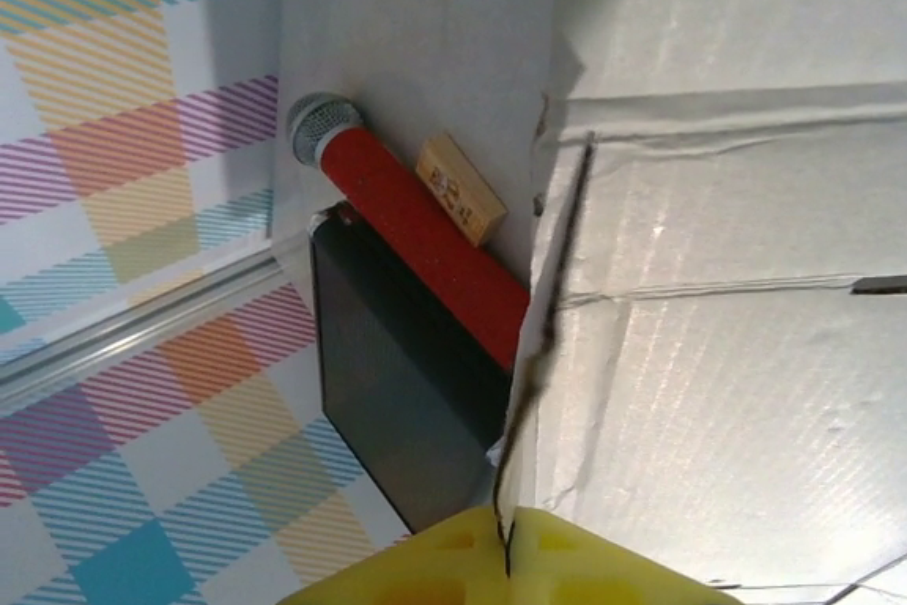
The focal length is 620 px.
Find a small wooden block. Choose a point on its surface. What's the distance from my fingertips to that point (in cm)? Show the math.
Where the fingertips would meet: pixel (506, 542), depth ≈ 9.3 cm
Small wooden block: pixel (466, 197), depth ≈ 33.4 cm
Forward = object depth − fingertip depth = 33.4 − 9.3 = 24.1 cm
Right of the fingertips ≈ -1.8 cm
Down from the fingertips ≈ -9.5 cm
Distance = √(forward² + right² + down²) = √(24.1² + (-1.8)² + (-9.5)²) = 26.0 cm
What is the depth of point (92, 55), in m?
0.386
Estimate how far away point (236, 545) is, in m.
0.679
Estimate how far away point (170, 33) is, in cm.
40.6
